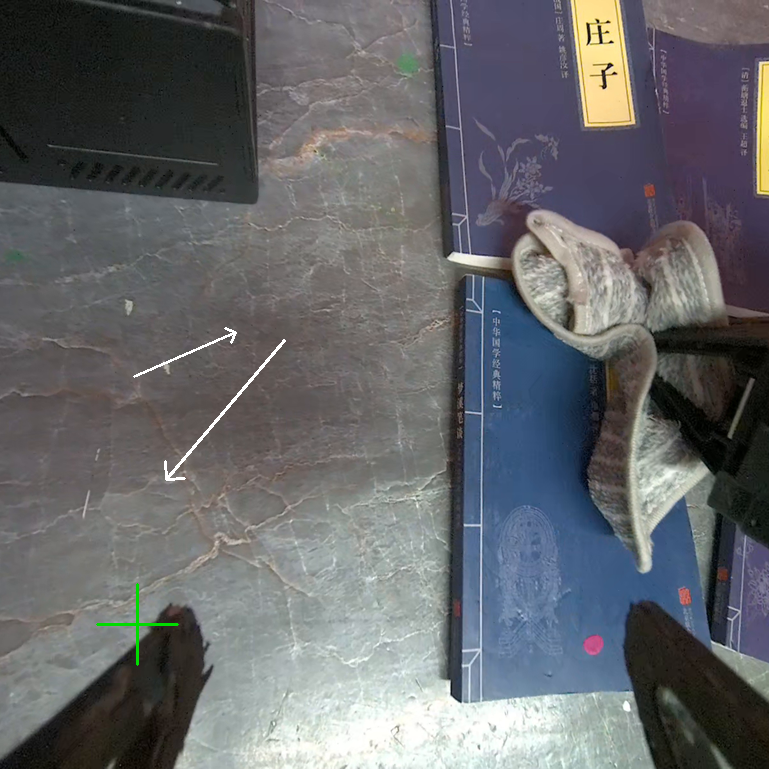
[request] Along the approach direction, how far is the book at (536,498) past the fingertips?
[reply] It's 10.5 cm.
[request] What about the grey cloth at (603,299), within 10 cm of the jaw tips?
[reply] No
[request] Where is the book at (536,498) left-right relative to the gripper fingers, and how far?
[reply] Probably 6.0 cm to the right.
